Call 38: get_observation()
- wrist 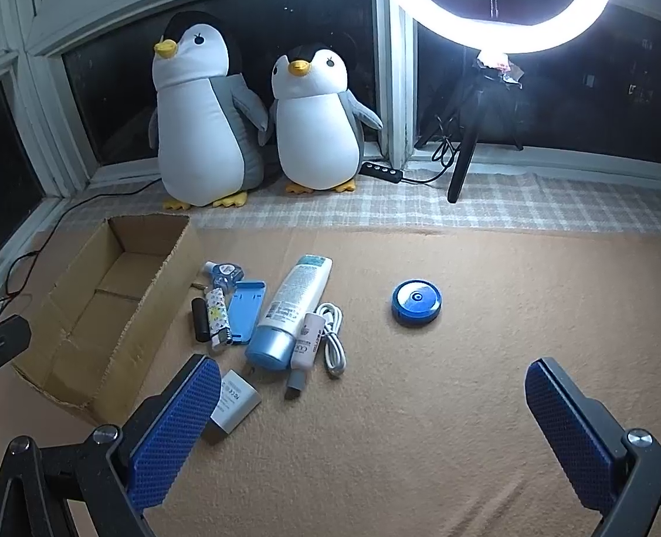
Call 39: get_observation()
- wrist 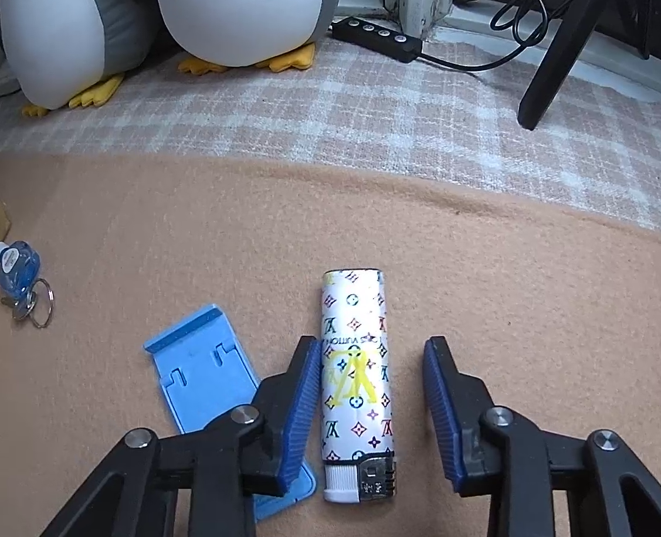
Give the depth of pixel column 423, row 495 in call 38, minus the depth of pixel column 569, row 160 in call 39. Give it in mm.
69 millimetres
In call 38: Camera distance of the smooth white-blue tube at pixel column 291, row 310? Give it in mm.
about 347 millimetres
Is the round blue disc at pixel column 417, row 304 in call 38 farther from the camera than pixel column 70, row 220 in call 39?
yep
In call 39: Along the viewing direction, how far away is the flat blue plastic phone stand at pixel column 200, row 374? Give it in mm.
about 126 millimetres
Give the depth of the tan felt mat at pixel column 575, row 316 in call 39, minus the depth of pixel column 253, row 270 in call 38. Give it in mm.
-307 millimetres
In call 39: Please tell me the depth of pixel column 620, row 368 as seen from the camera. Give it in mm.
about 111 millimetres
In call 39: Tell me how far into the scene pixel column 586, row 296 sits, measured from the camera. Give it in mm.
about 128 millimetres
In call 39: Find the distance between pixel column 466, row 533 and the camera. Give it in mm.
about 94 millimetres
